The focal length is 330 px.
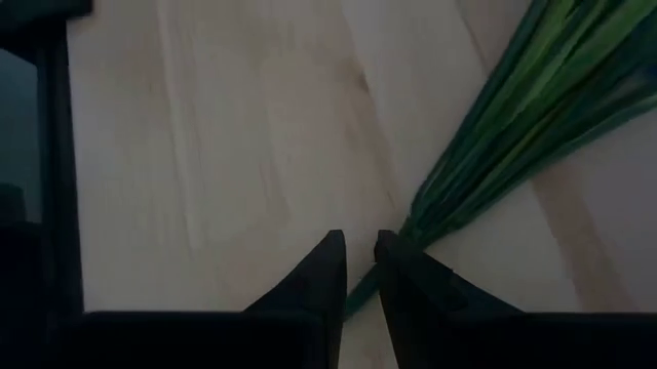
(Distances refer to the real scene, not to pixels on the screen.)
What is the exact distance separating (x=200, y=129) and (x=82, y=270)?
79 mm

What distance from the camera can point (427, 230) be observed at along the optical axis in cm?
11.5

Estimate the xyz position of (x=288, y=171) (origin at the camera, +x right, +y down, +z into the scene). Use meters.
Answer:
(-0.017, -0.006, 0.131)

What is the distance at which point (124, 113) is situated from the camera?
15.2 centimetres

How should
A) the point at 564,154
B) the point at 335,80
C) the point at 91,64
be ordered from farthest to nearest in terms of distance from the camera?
the point at 91,64 → the point at 335,80 → the point at 564,154

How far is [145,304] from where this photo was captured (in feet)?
0.438

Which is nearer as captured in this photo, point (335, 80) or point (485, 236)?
point (485, 236)

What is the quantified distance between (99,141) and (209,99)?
5.7cm

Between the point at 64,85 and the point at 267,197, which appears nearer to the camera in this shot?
the point at 267,197

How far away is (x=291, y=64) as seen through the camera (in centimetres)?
13.9

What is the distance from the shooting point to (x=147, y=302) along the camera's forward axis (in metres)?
0.133

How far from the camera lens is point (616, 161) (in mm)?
110

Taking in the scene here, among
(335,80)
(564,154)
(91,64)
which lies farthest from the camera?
(91,64)

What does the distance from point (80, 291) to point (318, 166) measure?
0.376 feet

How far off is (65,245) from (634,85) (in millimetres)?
229

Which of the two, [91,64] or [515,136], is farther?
[91,64]

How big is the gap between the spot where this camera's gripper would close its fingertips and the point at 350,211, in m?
0.017

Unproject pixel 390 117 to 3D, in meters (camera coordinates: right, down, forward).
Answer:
(0.022, -0.026, 0.126)

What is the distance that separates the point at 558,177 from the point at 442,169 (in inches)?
1.51

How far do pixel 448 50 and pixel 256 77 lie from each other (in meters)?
0.078

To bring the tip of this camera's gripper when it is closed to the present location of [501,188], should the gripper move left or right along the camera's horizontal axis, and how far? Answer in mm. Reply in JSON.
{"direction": "right", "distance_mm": 48}

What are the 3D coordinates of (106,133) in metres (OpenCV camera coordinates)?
(-0.104, -0.024, 0.152)

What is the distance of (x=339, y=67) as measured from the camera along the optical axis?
13.5 centimetres

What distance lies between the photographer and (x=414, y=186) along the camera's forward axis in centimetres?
12.0

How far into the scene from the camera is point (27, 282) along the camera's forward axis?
14.4 cm

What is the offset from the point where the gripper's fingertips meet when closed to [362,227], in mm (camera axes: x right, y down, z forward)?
(1, -4, 12)

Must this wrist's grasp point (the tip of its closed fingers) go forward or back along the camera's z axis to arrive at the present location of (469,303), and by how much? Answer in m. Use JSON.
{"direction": "back", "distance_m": 0.049}
